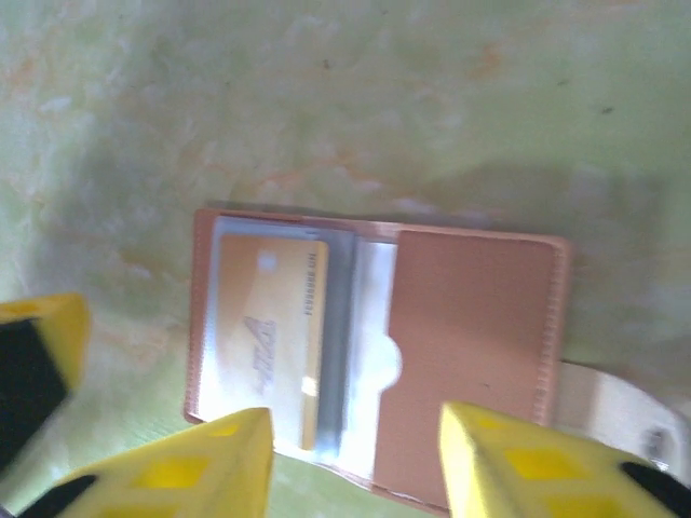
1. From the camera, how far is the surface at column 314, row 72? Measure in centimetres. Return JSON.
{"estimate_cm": 18.0}
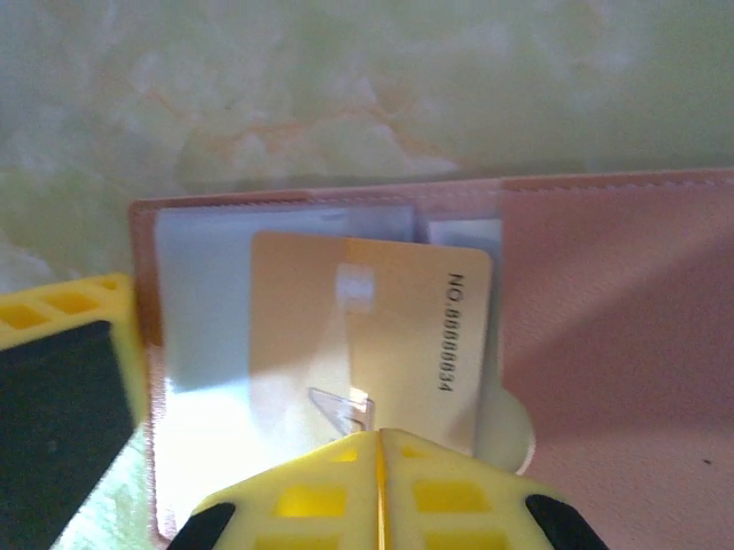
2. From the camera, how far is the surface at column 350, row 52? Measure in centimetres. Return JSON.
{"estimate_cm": 10.3}
